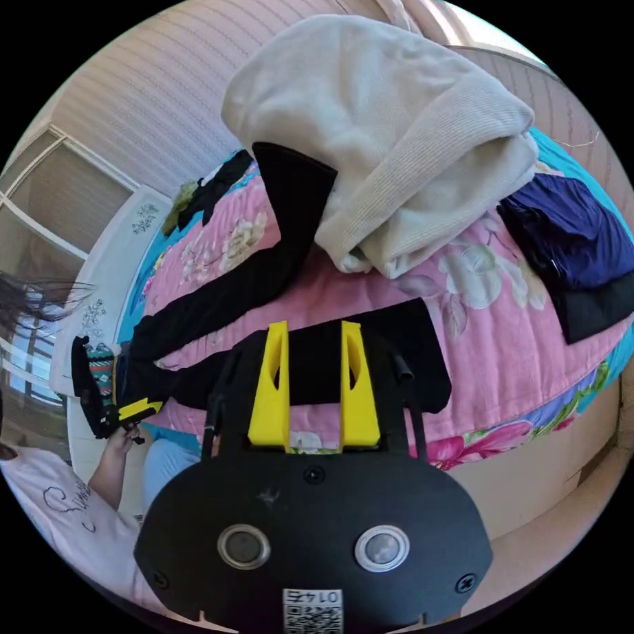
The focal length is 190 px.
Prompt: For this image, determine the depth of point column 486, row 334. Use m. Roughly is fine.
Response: About 0.14 m

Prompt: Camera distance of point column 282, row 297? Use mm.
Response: About 266 mm

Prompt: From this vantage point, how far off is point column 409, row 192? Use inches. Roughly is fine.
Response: About 4 in

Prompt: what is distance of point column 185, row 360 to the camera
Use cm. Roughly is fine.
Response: About 34 cm

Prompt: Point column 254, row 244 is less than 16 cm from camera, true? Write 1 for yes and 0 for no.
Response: 0

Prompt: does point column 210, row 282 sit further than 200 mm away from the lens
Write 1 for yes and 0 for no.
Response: 1

